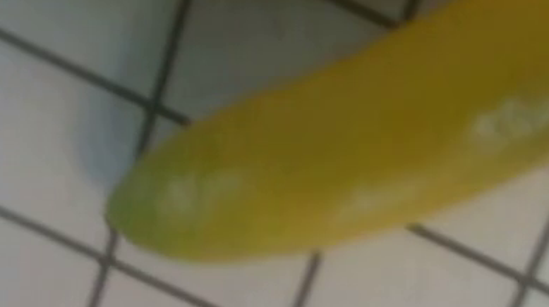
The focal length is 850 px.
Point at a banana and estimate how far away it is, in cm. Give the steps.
Position in the image: (470, 96)
Edges: (433, 14), (527, 166)
Size in pixels = √((527 - 433)² + (166 - 14)²) = 179 px
Real size ≈ 3.6 cm
Depth = focal length × real size / size in pixels = 850 × 3.6 / 179 = 17.1 cm
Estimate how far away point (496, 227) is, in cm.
21.2
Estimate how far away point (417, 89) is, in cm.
16.5
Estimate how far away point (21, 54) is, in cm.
22.4
